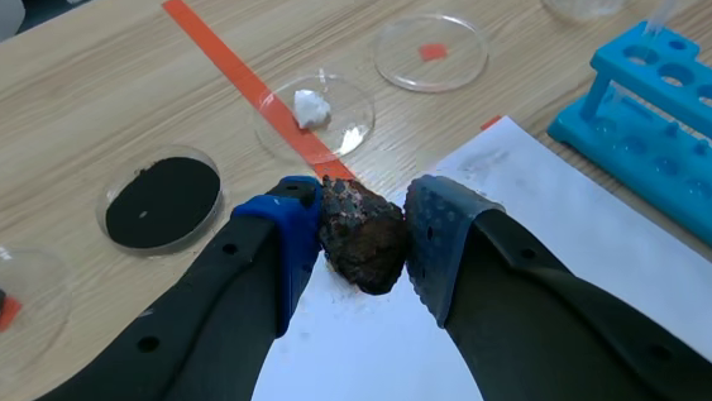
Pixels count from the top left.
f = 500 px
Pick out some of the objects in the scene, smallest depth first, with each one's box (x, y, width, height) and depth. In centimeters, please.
- petri dish with black powder: [96, 145, 127, 111], 35.0 cm
- white rock: [293, 90, 37, 39], 37.1 cm
- clear petri dish: [254, 71, 122, 93], 37.7 cm
- clear petri dish: [373, 14, 115, 78], 41.1 cm

